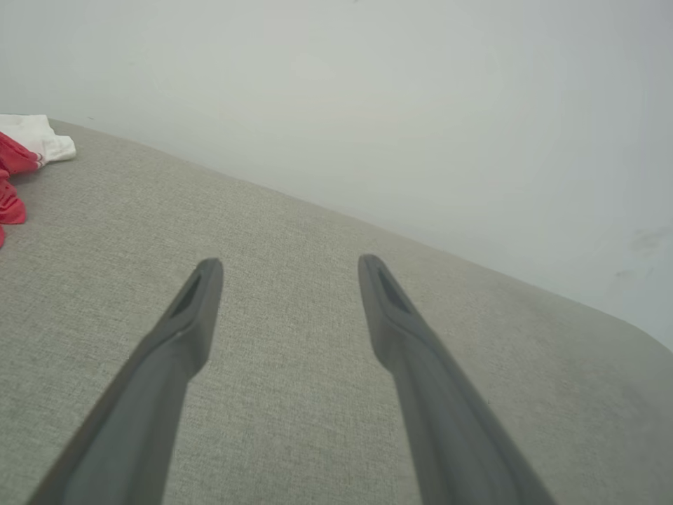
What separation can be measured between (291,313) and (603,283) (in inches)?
31.65

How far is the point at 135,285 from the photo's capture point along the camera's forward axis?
0.24 metres

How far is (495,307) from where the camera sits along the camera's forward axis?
1.398 ft

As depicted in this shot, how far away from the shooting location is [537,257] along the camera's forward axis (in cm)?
75.3

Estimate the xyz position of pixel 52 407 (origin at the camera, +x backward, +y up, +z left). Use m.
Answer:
(-0.169, -0.084, 0.152)

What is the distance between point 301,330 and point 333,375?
4.4 centimetres

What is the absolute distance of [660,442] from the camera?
0.35 metres

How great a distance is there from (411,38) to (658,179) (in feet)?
1.75

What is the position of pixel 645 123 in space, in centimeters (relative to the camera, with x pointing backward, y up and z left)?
(-59.8, 22.0, -52.5)

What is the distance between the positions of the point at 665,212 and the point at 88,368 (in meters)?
0.94

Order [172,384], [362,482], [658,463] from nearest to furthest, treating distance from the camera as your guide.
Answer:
[172,384] → [362,482] → [658,463]

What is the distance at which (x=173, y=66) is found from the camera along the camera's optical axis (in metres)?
0.54

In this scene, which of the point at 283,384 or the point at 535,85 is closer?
the point at 283,384

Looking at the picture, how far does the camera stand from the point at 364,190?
0.67 m

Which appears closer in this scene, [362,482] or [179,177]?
[362,482]

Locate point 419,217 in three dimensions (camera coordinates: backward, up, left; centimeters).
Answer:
(-69.8, 7.1, -16.3)

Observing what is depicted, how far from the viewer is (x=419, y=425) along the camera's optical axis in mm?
64

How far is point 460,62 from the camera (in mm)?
545

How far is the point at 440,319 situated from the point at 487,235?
1.394 feet

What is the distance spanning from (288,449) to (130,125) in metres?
0.63

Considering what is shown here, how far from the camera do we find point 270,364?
24.0 cm

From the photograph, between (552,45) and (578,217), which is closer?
(552,45)

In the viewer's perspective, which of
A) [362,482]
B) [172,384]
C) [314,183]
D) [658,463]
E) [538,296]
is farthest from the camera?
[314,183]
